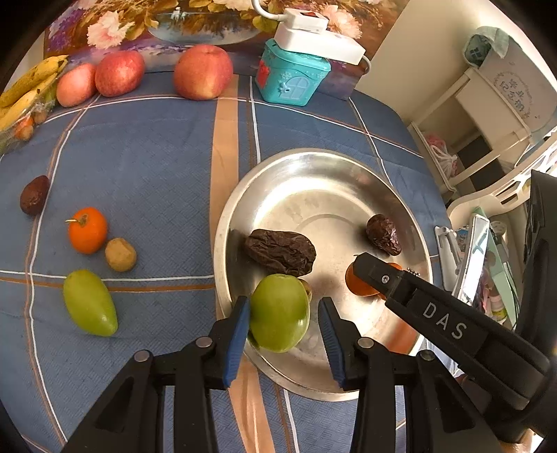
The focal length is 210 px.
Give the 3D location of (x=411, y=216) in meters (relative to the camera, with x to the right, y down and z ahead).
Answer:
(0.152, -0.033, 0.216)

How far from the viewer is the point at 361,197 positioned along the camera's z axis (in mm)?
226

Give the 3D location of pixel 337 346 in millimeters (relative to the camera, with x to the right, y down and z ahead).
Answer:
(22, 41, 77)

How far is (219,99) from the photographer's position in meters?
0.211

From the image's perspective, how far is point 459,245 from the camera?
303 millimetres

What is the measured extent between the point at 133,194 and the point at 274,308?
0.148 m

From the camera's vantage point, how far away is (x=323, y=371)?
0.492 feet

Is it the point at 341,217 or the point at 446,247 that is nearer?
the point at 341,217

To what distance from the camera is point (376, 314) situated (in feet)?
0.637

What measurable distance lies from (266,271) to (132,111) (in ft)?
0.773

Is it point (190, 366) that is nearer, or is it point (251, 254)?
point (190, 366)

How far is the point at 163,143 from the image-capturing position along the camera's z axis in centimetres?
16.6

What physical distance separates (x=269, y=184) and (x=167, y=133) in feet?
0.393

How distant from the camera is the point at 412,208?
27.4 cm

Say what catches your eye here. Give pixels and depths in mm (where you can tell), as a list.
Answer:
- blue tablecloth (139, 167): 152 mm
- plain cream wall (418, 52)

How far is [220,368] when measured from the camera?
6.4 centimetres

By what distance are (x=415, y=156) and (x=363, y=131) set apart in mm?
148
